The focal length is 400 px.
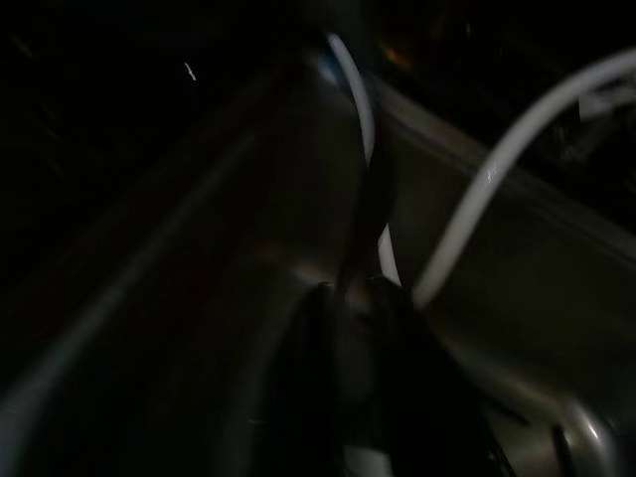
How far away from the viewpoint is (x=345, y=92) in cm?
33.7

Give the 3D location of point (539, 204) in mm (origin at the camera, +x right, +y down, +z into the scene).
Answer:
(194, -22, 350)

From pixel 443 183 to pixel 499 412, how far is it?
0.261 metres

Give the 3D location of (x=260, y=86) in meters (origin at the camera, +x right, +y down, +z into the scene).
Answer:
(-0.043, -0.111, 0.313)

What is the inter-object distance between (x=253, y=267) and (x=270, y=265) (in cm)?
2.0

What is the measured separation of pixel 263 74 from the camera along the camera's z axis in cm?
31.3

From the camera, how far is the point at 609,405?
427mm

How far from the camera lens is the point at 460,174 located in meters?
0.347

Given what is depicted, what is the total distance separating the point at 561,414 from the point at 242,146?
17.29 inches

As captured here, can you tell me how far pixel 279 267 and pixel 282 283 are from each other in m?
0.016

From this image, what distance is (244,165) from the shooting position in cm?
31.6

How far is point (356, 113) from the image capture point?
34.2 cm

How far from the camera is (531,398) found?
1.443 ft

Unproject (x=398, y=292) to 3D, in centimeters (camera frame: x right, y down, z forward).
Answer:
(2.0, 1.5, 9.7)

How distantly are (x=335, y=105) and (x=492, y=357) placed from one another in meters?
0.317

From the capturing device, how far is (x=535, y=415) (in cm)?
43.4

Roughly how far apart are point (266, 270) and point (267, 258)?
1.1 cm

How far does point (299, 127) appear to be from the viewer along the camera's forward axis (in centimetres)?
34.6
